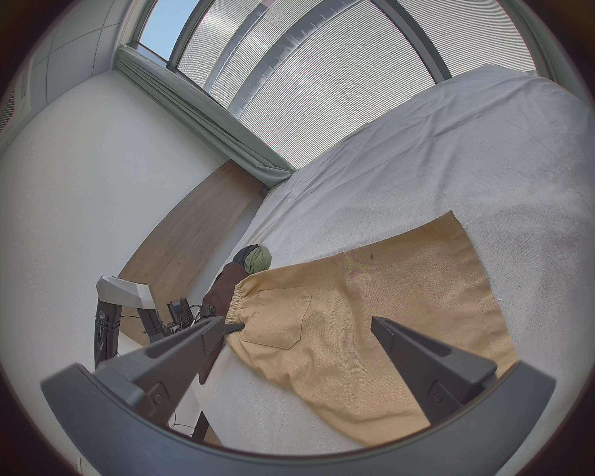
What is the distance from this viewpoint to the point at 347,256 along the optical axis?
264mm

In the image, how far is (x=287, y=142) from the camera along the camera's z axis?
1.151 metres

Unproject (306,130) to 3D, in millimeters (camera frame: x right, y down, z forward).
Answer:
(74, -799, 1052)

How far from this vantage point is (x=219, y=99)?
0.966 meters

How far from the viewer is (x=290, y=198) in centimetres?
81.8

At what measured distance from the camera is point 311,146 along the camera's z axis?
1.134 metres

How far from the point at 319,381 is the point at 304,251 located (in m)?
0.292

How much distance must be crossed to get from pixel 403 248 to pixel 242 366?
394 millimetres

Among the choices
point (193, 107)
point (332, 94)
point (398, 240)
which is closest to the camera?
point (398, 240)

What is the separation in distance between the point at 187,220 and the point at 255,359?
99.5cm

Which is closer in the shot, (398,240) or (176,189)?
(398,240)

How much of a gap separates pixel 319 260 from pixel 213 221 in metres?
0.987

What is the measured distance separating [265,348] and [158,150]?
1485 mm

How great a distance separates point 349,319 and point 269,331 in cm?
14.4

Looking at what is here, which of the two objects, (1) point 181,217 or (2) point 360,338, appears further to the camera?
(1) point 181,217

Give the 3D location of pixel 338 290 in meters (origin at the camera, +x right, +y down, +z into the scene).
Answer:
(0.070, 0.087, 0.256)

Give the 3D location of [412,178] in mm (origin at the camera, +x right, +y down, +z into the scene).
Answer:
(245, -127, 281)

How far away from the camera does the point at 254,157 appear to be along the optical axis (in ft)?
3.935

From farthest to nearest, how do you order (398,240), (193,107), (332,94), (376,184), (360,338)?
(193,107) > (332,94) > (376,184) > (398,240) > (360,338)

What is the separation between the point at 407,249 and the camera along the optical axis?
0.642 ft

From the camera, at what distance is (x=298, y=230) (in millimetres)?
514

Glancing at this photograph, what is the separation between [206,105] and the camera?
92.4cm

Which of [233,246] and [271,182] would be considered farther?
[271,182]
